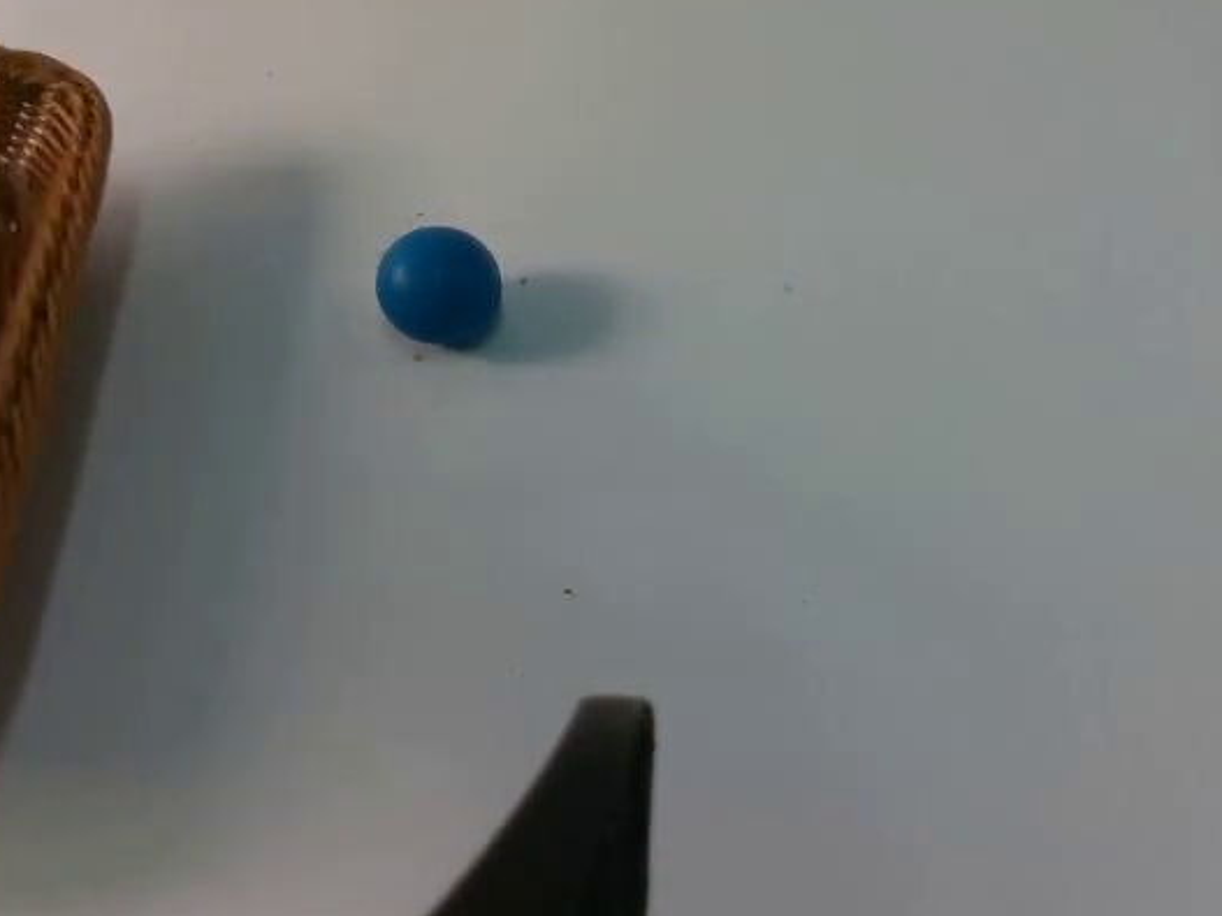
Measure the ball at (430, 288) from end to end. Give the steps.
Real span ≈ 4.3 cm
Opposite edges: (376, 288), (502, 288)
Span in the image = 502 - 376 = 126 px
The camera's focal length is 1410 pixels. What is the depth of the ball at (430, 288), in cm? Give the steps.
Distance from the camera = focal length × real span / span in the image = 1410 × 4.3 / 126 = 48.1 cm
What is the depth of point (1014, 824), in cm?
38.0
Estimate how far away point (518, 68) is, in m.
0.61
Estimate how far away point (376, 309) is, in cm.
53.0
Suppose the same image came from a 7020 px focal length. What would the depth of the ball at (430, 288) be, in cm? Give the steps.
Distance from the camera = focal length × real span / span in the image = 7020 × 4.3 / 126 = 239.6 cm
